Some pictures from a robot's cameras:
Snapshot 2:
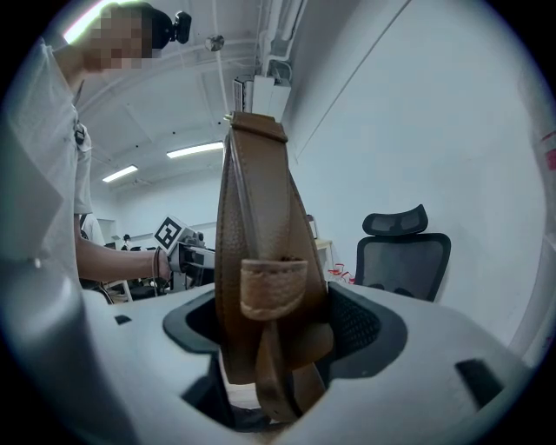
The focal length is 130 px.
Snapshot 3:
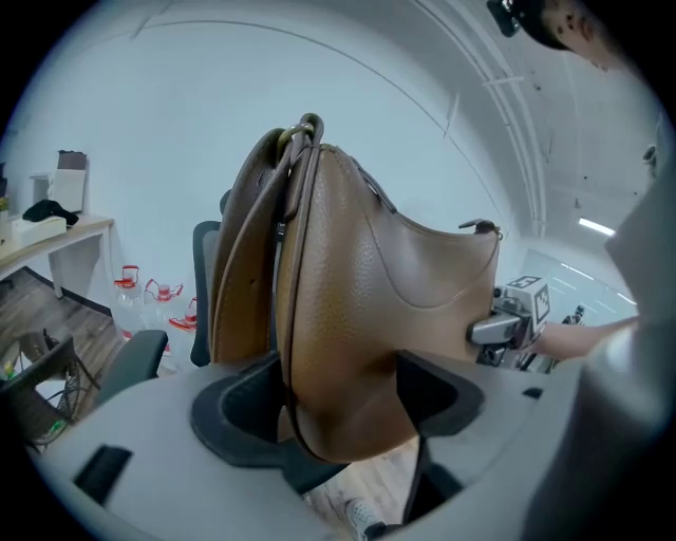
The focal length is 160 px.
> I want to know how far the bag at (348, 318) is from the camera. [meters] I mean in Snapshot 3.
About 0.07 m from the camera.
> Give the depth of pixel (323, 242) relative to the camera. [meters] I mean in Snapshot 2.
1.57 m or so.
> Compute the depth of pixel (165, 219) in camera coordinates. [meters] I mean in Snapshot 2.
Close to 0.24 m.
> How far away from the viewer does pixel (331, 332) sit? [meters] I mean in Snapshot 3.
It's 0.07 m away.
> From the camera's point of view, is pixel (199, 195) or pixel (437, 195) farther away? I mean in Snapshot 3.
Pixel (437, 195) is more distant.
